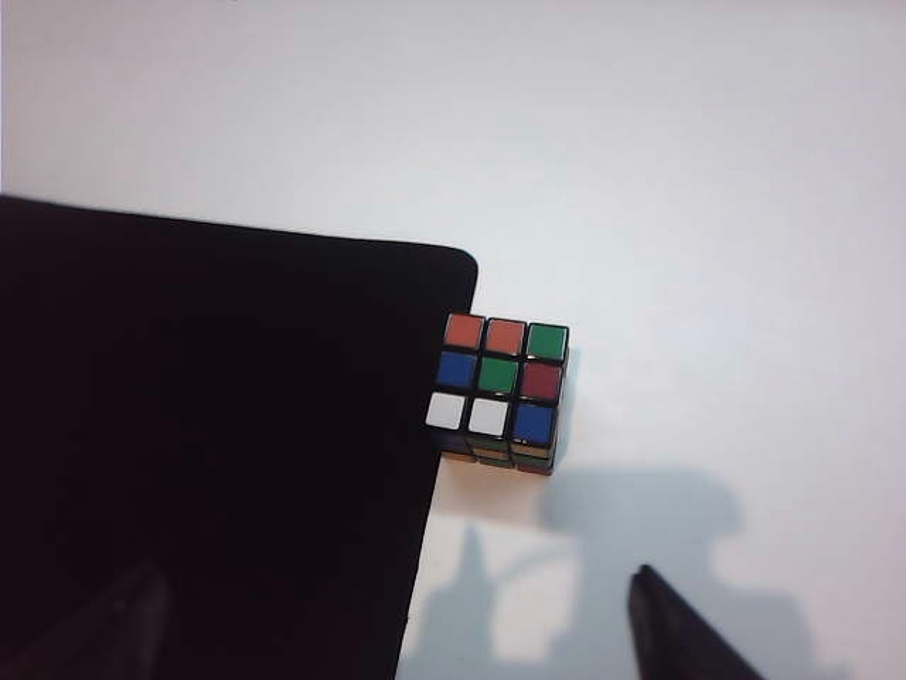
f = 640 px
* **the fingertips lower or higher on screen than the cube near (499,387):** Lower.
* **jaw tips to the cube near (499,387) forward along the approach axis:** 6.6in.
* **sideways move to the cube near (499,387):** Right by 0.9in.
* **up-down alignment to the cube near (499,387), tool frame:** Down by 3.3in.
